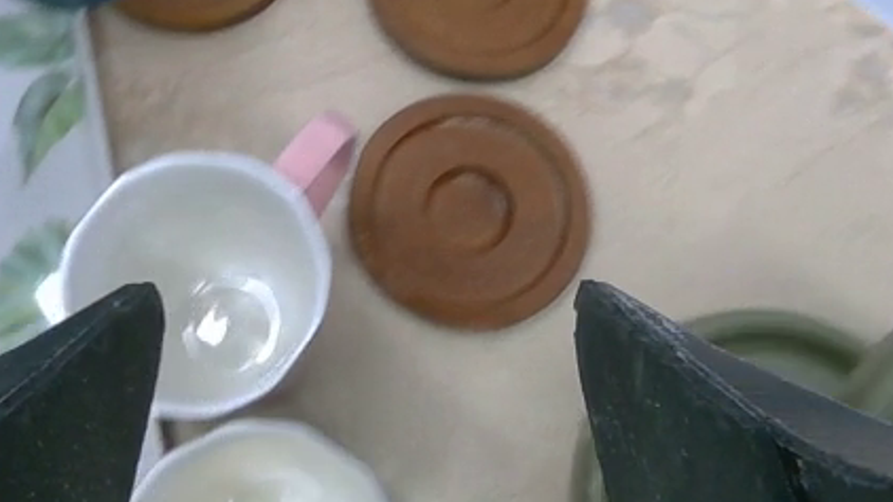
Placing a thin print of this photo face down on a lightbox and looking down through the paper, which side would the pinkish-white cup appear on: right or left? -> Right.
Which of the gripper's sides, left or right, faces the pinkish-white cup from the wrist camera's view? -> Left.
